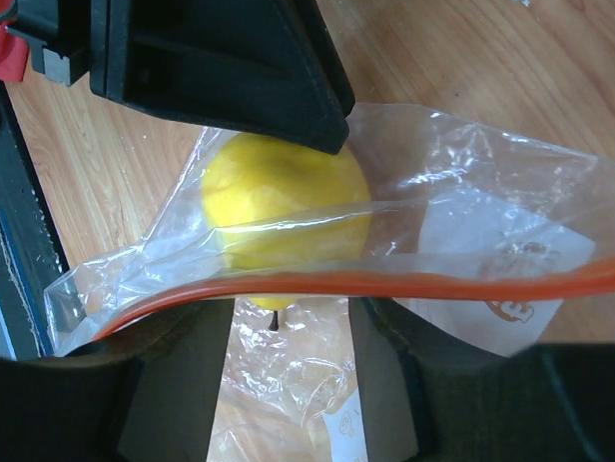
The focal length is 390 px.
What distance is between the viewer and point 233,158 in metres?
0.15

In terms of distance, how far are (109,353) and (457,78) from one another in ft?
0.54

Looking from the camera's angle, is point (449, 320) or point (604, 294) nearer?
point (604, 294)

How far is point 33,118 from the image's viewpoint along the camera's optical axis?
34.6 centimetres

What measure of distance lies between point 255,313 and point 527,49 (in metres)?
0.18

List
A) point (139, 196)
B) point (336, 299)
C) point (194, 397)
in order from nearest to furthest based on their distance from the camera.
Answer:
point (194, 397) → point (336, 299) → point (139, 196)

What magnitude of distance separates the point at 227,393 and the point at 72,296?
17.4cm

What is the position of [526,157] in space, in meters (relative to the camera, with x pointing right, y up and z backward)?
(0.087, 0.029, -0.154)

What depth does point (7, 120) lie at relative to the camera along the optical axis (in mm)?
368

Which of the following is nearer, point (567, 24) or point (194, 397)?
point (194, 397)

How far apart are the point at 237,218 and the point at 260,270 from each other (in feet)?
0.08

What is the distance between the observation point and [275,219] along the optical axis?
0.478 feet

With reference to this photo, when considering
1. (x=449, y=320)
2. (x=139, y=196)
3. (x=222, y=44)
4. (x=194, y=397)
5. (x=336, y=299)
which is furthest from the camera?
(x=139, y=196)

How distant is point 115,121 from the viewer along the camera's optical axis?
28.6 centimetres

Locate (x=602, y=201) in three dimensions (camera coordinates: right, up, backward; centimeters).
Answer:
(11.0, 1.1, -14.2)

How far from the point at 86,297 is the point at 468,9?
324mm

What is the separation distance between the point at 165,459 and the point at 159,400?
0.01 metres

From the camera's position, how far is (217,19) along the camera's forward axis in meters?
0.12

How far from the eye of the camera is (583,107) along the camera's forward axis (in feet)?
0.47

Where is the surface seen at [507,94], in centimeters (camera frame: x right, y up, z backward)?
(8.1, 5.5, -15.7)

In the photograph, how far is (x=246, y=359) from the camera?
0.768ft

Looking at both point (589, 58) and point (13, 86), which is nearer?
point (589, 58)

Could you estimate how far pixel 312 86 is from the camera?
0.431 feet
